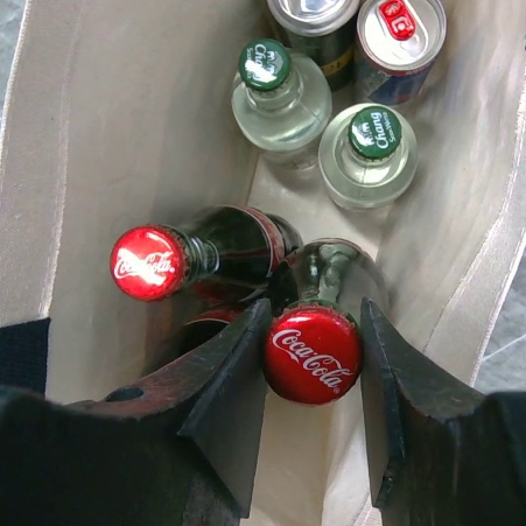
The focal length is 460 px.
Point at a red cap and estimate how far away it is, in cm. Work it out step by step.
Location: (147, 261)
Edges: (136, 227), (159, 297)
Span in the image = √((159 - 136)² + (297 - 227)²) = 74 px
Actual span ≈ 2.6 cm
Depth = focal length × actual span / span in the image = 460 × 2.6 / 74 = 16.2 cm
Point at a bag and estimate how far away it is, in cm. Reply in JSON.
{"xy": [120, 137], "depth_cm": 20.3}
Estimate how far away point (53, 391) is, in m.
0.176
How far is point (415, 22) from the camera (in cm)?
26.4
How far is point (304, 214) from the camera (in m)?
0.405
